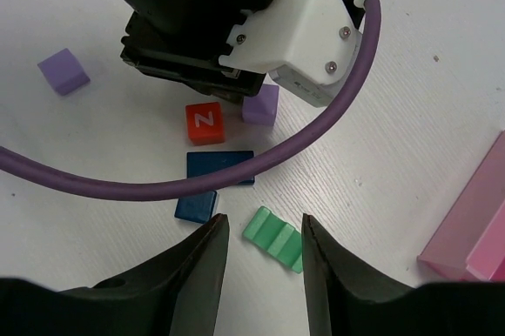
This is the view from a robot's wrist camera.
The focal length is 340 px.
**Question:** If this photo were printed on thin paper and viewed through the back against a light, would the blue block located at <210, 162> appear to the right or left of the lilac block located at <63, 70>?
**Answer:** left

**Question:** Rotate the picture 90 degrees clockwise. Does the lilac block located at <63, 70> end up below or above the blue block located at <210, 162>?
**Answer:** above

